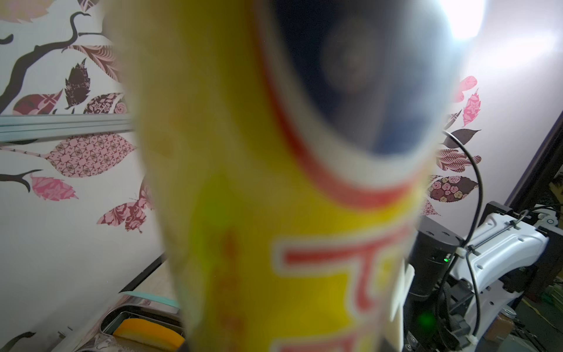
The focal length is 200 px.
| viewer distance to the point at [493, 211] | 311 millimetres |
| the point at [480, 109] camera depth | 588 millimetres |
| the point at [510, 46] distance from viewpoint | 539 millimetres |
| the point at [131, 263] to the point at [510, 46] straight line | 1193 millimetres |
| farther target (the point at [131, 263], the point at [110, 316]) | The point at [131, 263] |
| range to the point at [130, 304] | 308 millimetres |
| depth of the point at [95, 336] | 262 millimetres |
